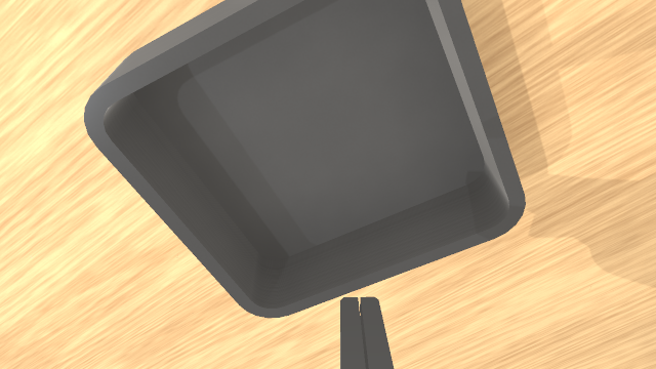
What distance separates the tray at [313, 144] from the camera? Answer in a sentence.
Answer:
Measured from the camera, the tray at [313, 144] is 216 mm away.
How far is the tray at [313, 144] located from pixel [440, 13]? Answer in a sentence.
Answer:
As the crow flies, the tray at [313, 144] to pixel [440, 13] is 82 mm.
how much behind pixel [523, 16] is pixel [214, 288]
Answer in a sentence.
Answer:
How much farther pixel [214, 288] is than pixel [523, 16] from the camera: 79 mm.
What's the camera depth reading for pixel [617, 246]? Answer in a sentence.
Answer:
The range from the camera to pixel [617, 246] is 262 mm.
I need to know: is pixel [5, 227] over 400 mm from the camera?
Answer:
no
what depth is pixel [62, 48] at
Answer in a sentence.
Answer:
The estimated depth of pixel [62, 48] from the camera is 192 mm.
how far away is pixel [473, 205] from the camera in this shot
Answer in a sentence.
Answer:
Pixel [473, 205] sits 219 mm from the camera.
